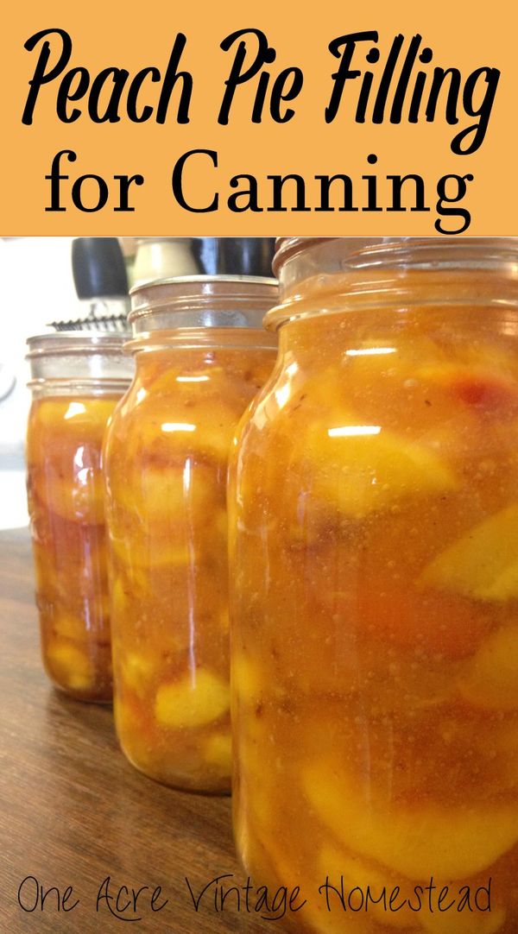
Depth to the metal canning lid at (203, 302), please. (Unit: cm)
Approx. 34.9 centimeters.
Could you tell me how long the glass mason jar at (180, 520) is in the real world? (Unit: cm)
Approx. 17.3 centimeters.
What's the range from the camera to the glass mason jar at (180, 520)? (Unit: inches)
Approx. 13.7 inches.
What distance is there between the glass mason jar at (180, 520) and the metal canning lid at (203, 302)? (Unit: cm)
Approx. 7.4 centimeters.
